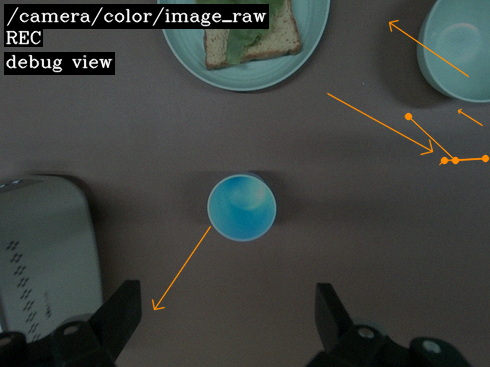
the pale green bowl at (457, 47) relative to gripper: Right by 0.26 metres; up by 0.21 metres; forward by 0.21 metres
